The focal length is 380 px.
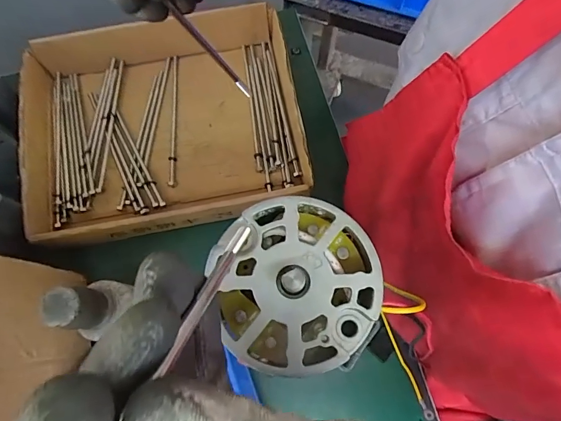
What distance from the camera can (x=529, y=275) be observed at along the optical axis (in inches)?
7.99

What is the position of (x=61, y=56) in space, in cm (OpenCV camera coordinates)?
(-26.5, -18.7, 46.6)

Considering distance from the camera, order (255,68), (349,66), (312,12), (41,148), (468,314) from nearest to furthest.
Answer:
(468,314) < (41,148) < (255,68) < (312,12) < (349,66)

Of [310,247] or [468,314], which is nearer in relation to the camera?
[310,247]

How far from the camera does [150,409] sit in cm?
8.2

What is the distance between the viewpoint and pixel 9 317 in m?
0.30

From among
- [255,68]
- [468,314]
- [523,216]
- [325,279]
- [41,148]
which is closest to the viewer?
[325,279]

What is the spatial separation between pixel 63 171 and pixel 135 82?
0.486ft

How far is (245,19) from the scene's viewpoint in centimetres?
46.9

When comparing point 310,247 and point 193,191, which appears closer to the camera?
point 310,247

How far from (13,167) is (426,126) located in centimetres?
42.4

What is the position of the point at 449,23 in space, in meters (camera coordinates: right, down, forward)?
(0.099, -0.109, 0.224)

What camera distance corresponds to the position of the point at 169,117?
47.6cm

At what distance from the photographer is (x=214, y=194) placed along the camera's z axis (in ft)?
1.47

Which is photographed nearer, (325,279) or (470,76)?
(325,279)

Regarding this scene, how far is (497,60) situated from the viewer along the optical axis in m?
0.20

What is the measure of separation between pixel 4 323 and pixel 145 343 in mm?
276

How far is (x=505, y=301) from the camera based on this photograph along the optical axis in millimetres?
207

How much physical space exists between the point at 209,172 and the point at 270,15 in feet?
0.68

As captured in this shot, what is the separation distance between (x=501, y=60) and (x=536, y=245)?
97mm

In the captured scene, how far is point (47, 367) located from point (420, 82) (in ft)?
1.23

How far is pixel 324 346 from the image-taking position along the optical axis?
165mm

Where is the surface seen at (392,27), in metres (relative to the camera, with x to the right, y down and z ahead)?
(0.173, -0.283, 0.594)
